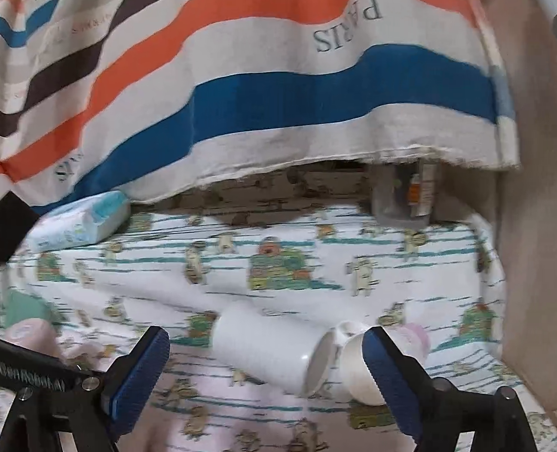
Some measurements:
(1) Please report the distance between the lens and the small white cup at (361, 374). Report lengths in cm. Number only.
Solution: 24.8
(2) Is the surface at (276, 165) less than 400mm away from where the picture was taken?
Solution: yes
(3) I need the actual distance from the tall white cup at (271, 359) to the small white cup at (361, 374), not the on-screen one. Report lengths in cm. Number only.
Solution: 11.0
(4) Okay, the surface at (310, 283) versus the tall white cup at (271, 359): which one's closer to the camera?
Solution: tall white cup at (271, 359)
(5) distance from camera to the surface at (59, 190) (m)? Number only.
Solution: 0.399
